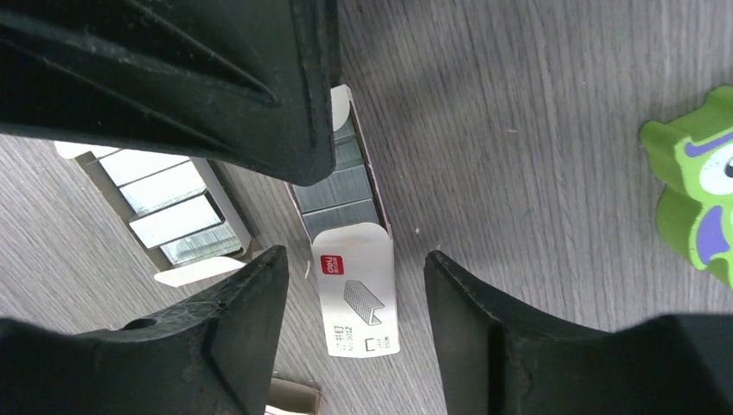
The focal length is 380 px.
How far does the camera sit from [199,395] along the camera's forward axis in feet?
0.224

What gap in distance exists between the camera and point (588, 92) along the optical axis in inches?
4.86

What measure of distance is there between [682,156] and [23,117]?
0.160 meters

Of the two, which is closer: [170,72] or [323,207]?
[170,72]

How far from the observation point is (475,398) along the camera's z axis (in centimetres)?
8.3

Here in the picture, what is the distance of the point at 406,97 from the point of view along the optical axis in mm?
127

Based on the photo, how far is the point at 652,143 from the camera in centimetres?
12.3

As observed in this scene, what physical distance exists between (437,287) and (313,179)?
0.177ft

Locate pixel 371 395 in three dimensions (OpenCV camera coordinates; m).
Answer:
(0.005, 0.098, 0.199)

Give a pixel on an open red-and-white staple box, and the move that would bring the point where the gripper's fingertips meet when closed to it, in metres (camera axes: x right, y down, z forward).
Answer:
(346,199), offset (-0.003, -0.023, -0.018)

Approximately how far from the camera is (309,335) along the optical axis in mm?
181

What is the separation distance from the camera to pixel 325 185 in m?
0.129

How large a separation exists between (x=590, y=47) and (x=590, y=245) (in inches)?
3.01

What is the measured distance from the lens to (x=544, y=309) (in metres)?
0.166

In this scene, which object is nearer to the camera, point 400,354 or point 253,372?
point 253,372

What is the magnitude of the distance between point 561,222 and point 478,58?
0.072 meters

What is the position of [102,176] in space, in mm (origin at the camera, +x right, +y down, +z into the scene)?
(-96, -13, 137)

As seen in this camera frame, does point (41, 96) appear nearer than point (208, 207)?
Yes
